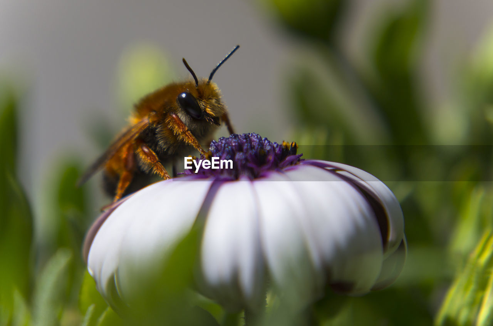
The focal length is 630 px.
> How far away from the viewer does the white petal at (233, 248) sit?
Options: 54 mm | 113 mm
54 mm
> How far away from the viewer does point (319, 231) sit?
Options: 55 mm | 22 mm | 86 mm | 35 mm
55 mm
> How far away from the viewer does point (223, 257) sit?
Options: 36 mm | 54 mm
54 mm
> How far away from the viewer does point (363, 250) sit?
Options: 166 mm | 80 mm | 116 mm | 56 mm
56 mm
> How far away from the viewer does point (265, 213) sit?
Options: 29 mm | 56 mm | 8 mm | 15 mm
56 mm
